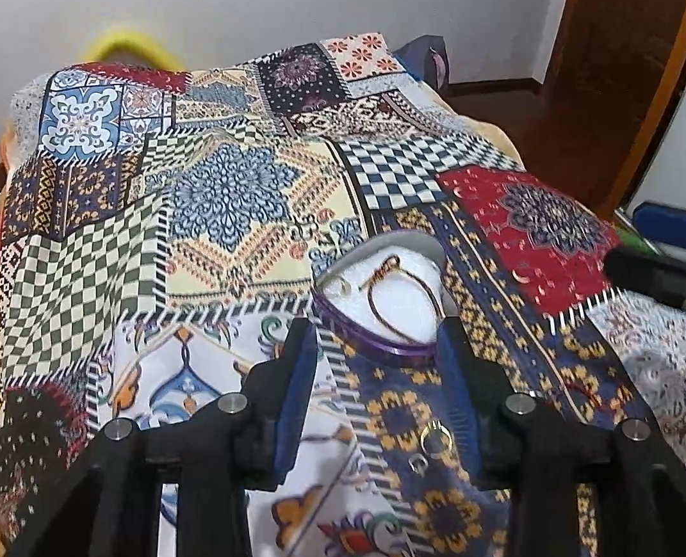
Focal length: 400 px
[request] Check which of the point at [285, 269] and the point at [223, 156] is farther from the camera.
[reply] Of the two, the point at [285, 269] and the point at [223, 156], the farther is the point at [223, 156].
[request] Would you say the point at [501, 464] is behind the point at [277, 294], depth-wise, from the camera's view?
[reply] no
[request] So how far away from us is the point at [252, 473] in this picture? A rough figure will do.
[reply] In this image, the depth of the point at [252, 473] is roughly 7 cm.
